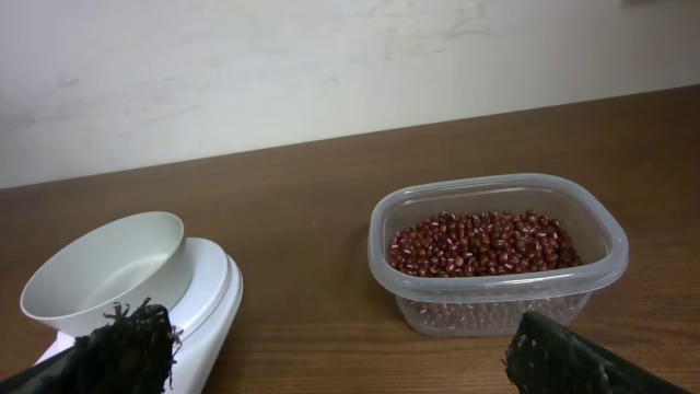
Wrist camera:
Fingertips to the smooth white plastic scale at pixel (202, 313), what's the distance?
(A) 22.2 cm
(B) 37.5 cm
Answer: A
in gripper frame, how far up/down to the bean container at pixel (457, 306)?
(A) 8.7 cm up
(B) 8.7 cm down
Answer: B
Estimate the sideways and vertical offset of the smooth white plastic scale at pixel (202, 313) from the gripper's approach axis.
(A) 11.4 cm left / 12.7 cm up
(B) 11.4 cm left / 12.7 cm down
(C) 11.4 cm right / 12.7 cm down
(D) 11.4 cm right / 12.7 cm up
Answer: B
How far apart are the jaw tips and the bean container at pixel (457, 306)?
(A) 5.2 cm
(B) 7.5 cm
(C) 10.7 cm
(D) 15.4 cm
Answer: D
